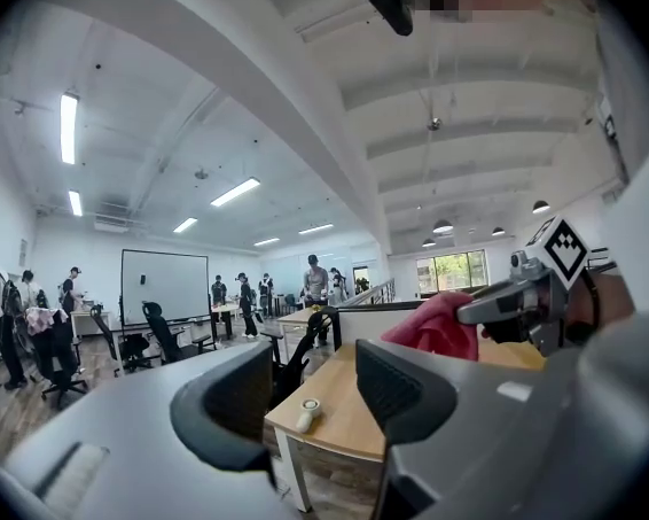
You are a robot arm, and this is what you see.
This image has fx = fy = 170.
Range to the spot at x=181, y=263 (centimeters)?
In camera coordinates, the spot at x=181, y=263 has a depth of 197 cm.
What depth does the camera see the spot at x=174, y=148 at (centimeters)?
The spot at x=174, y=148 appears at a camera distance of 202 cm.
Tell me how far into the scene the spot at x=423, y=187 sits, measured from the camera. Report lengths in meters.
Along the camera's viewing axis, the spot at x=423, y=187 is 4.53 m out.
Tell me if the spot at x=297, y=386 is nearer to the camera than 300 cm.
Yes.
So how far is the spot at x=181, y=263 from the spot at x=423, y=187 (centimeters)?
Taking depth into account, the spot at x=181, y=263 and the spot at x=423, y=187 are 595 cm apart.
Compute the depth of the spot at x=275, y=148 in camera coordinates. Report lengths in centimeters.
Relative to the camera, the spot at x=275, y=148 sits at a depth of 285 cm.
